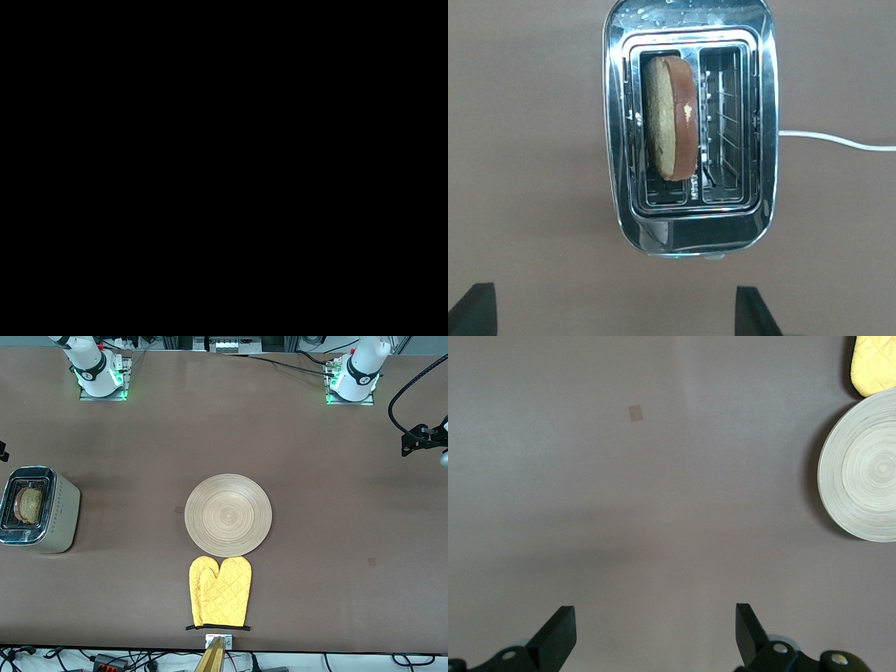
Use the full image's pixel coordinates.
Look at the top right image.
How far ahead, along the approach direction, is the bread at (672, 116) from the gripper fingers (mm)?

164 millimeters.

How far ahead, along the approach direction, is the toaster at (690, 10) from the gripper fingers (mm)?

202 millimeters.

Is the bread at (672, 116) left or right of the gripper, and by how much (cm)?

Right: 3.2 centimeters.

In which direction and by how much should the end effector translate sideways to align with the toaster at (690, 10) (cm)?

Right: 4.9 centimeters.

